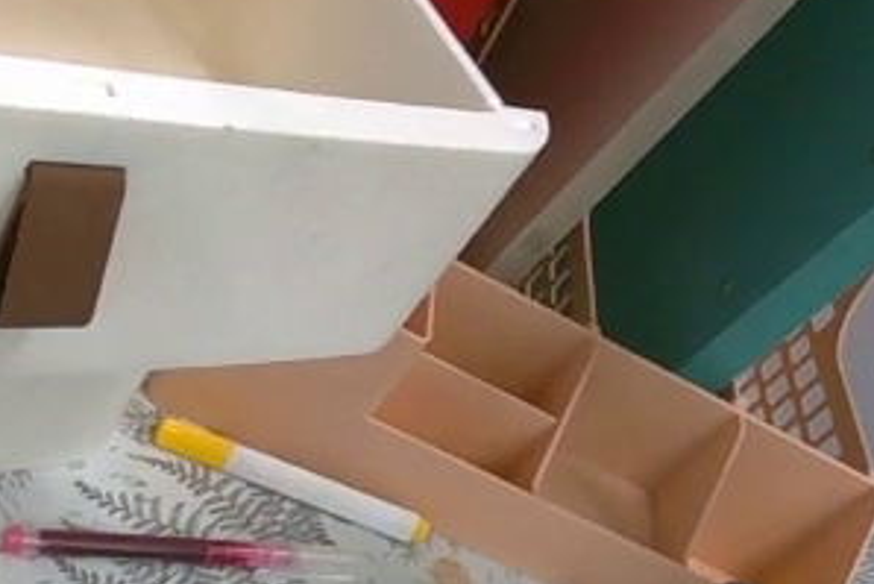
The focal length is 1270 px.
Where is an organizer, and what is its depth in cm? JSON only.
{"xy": [576, 468], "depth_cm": 59.1}
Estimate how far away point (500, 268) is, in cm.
54.8
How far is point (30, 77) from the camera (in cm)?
22.3
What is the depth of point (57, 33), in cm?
34.5
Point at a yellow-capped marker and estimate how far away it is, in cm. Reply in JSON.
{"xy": [189, 441], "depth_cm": 50.4}
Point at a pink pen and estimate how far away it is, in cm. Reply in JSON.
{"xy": [24, 541], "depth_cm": 43.5}
